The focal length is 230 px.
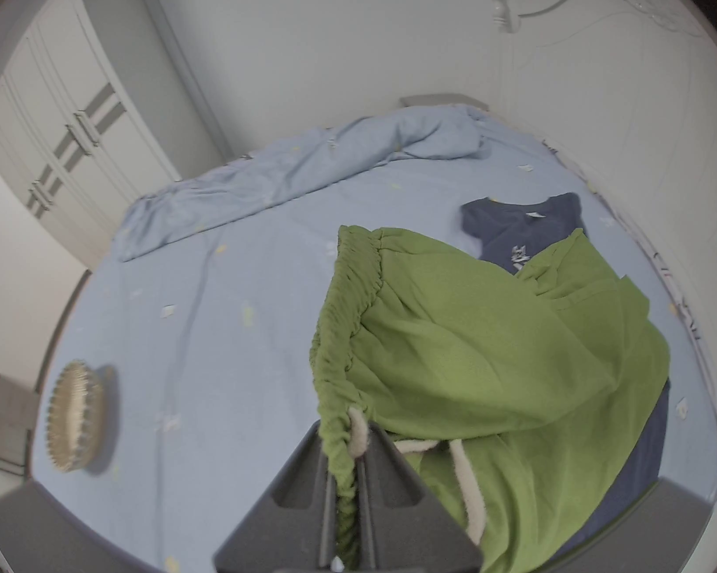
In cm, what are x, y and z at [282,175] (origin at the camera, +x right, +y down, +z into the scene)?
(-19.3, -29.2, 54.5)

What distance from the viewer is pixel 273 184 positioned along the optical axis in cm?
54.7

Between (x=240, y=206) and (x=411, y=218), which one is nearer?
(x=411, y=218)

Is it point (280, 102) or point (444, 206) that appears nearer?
point (444, 206)

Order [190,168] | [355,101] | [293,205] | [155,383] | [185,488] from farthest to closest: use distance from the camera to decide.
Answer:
[355,101] → [190,168] → [293,205] → [155,383] → [185,488]

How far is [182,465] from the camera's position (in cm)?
20.8

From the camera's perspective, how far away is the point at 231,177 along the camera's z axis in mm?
642

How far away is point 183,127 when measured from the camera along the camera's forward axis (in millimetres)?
904

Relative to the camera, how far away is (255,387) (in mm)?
273

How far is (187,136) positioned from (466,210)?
1.453 meters

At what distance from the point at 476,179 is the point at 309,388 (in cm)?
55.4

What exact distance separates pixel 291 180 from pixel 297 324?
1.328 feet

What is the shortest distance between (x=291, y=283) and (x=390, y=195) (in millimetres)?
289

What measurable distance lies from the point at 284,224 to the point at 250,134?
124.4 cm

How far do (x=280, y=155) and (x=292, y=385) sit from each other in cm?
65.2

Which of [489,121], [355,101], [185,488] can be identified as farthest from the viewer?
[355,101]

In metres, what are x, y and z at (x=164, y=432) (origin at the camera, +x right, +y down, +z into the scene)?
(-0.306, 0.227, 0.238)

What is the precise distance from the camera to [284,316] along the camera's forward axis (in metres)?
0.336

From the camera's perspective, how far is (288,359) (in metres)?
0.292

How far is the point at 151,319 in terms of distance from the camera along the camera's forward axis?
391 millimetres

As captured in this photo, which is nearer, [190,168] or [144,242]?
[144,242]

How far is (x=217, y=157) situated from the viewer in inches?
48.11

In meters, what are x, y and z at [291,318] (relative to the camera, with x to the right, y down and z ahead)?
(-0.101, 0.047, 0.332)
